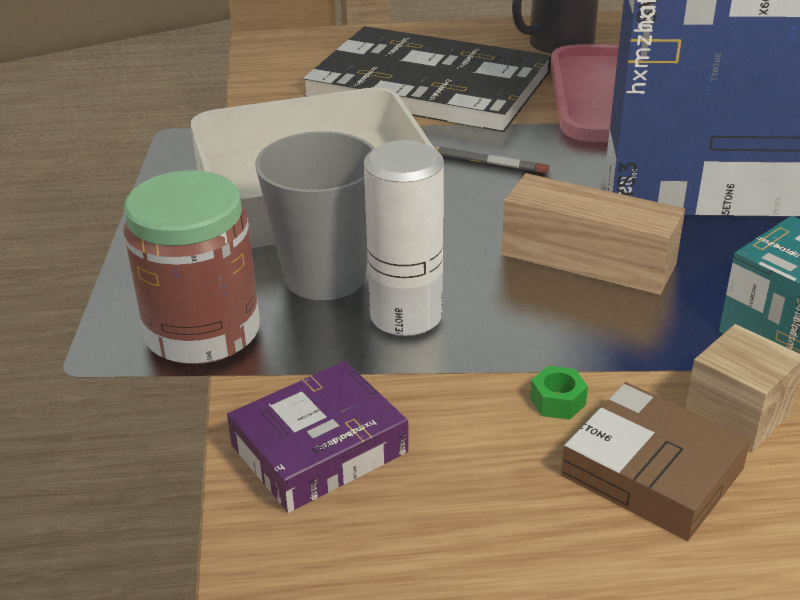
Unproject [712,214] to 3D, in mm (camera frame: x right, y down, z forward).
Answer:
(260, -71, 903)

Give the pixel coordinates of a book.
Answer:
[435,75]

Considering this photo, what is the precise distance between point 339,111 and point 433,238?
1.026 ft

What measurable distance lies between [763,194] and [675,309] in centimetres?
16.1

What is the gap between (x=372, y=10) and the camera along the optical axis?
2086mm

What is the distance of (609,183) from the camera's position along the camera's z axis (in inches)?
36.14

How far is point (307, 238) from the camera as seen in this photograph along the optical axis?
774mm

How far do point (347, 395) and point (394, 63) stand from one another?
1.727 feet

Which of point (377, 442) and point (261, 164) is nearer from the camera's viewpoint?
point (377, 442)

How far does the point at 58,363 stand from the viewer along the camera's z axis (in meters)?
2.15

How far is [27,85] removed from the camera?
319.4 cm

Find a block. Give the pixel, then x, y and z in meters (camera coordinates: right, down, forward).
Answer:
(592, 232), at (0.144, -0.051, 0.810)

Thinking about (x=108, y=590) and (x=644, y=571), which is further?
(x=108, y=590)

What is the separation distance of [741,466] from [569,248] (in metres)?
0.23

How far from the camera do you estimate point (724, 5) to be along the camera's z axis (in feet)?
2.62

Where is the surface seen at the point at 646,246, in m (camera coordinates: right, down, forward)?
(0.181, -0.039, 0.796)

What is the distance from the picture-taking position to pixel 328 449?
25.44 inches

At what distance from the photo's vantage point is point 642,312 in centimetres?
79.7

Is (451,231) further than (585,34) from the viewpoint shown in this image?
No
